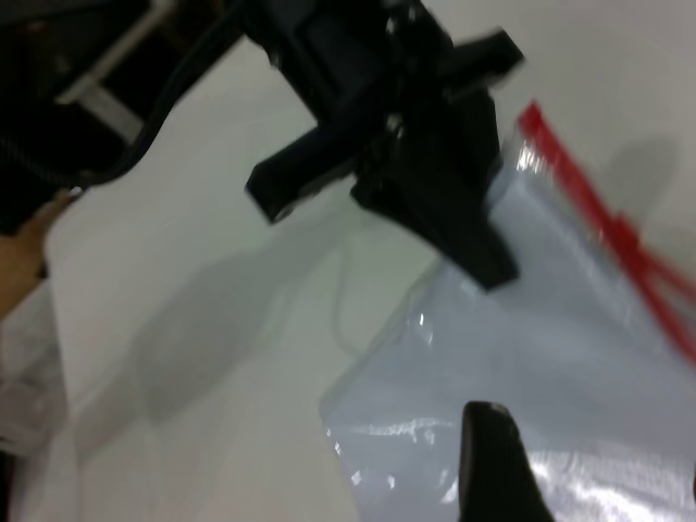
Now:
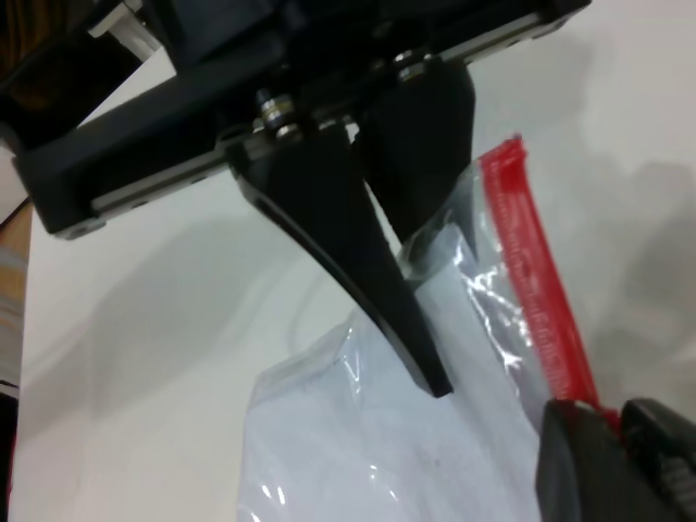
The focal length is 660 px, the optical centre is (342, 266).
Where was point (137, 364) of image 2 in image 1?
[186, 384]
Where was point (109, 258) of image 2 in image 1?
[140, 298]
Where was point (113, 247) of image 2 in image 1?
[142, 288]
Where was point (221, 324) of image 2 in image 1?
[259, 346]
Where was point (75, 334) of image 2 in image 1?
[118, 365]
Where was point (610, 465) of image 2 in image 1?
on the gripper
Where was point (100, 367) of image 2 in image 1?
[149, 389]
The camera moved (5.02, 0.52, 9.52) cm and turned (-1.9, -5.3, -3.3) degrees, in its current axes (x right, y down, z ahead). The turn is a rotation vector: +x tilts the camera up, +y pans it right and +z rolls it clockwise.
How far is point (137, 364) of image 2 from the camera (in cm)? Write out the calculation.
In image 1: (186, 384)
Lens distortion: small
Corrected for the turn = (186, 384) rotated by (1.9, 5.3, 3.3) degrees = (244, 352)
Disparity in x = 244 − 137 = 107 px
Pixels from centre = 244 − 342 = -98 px
Depth = (focal length × move right − pixels from centre × move ahead) ÷ disparity = (660 × 5.02 − (-98) × 9.52) ÷ 107 = (3313.2 − (-932.96)) ÷ 107 = 4246.16 ÷ 107 = 39.7 cm
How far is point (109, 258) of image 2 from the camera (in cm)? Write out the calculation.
In image 1: (140, 298)
Lens distortion: small
Corrected for the turn = (140, 298) rotated by (1.9, 5.3, 3.3) degrees = (204, 266)
Disparity in x = 204 − 109 = 95 px
Pixels from centre = 204 − 342 = -138 px
Depth = (focal length × move right − pixels from centre × move ahead) ÷ disparity = (660 × 5.02 − (-138) × 9.52) ÷ 95 = (3313.2 − (-1313.76)) ÷ 95 = 4626.96 ÷ 95 = 48.7 cm
